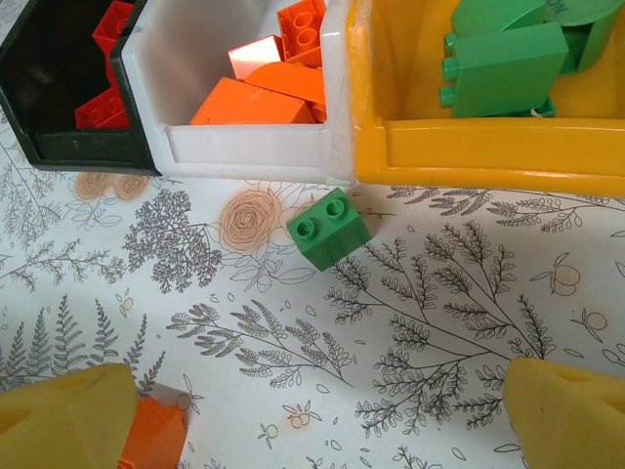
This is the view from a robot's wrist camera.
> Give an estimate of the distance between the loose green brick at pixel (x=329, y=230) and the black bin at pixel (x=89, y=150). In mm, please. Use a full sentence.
The 3D distance between the loose green brick at pixel (x=329, y=230) and the black bin at pixel (x=89, y=150) comes to 175 millimeters.
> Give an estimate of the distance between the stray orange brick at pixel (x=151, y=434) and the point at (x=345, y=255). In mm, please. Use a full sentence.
The 3D distance between the stray orange brick at pixel (x=151, y=434) and the point at (x=345, y=255) comes to 123 millimeters.
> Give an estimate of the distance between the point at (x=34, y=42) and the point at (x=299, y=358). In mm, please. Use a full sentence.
The 3D distance between the point at (x=34, y=42) and the point at (x=299, y=358) comes to 273 millimeters.
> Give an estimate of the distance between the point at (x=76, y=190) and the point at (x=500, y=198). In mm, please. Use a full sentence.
The 3D distance between the point at (x=76, y=190) and the point at (x=500, y=198) comes to 294 millimeters.
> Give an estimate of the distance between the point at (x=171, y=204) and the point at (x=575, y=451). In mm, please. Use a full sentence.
The 3D distance between the point at (x=171, y=204) and the point at (x=575, y=451) comes to 239 millimeters.
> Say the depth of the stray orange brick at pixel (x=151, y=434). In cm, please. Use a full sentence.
The depth of the stray orange brick at pixel (x=151, y=434) is 17.3 centimeters.
